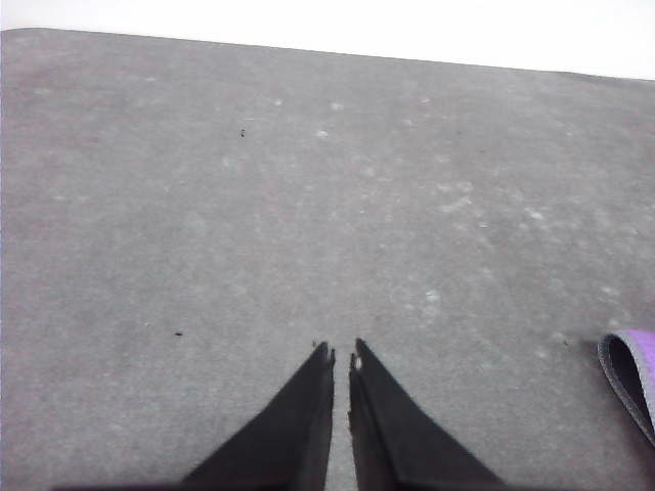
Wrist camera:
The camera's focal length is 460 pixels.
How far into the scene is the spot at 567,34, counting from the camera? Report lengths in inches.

About 27.5 inches

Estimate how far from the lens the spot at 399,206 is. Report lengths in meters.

About 0.381 meters

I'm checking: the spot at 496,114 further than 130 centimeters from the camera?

No

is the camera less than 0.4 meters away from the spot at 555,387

Yes

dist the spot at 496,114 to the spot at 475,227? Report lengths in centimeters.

About 25.8 centimeters

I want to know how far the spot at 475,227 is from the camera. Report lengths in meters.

About 0.368 meters

